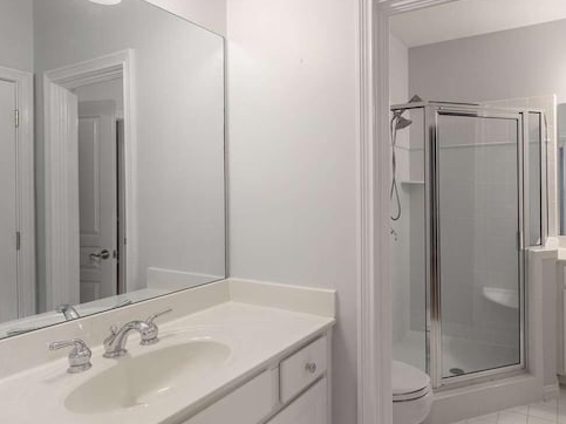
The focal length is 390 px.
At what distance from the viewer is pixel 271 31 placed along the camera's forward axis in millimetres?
1549

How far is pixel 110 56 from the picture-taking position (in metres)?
1.32

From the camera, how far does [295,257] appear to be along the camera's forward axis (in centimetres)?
155

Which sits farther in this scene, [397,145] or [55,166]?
[397,145]

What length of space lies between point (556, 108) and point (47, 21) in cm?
312

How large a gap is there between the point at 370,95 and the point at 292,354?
893 mm

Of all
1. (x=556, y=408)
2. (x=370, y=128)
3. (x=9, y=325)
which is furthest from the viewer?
(x=556, y=408)

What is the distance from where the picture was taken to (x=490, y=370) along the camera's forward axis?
239cm

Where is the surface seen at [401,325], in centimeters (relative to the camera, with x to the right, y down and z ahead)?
(85, 80, 278)

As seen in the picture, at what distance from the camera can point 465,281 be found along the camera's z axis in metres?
2.65

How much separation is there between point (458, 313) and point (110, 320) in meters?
2.25

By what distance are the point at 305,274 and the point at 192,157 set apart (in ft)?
2.11

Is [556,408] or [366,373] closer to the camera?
[366,373]

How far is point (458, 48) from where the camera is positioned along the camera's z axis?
3.10 metres

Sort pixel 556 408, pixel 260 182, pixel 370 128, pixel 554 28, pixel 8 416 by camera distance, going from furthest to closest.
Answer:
pixel 554 28 → pixel 556 408 → pixel 260 182 → pixel 370 128 → pixel 8 416

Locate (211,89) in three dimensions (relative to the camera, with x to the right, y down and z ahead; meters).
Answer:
(-0.29, -0.51, 1.64)

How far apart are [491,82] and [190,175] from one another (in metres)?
2.63

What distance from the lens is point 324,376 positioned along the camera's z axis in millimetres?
1415

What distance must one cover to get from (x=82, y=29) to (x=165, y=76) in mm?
331

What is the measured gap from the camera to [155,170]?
4.92 feet

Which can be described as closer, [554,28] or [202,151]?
[202,151]

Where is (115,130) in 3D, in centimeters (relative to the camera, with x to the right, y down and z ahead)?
(-57, -28, 139)

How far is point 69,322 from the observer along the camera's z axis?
1204 millimetres
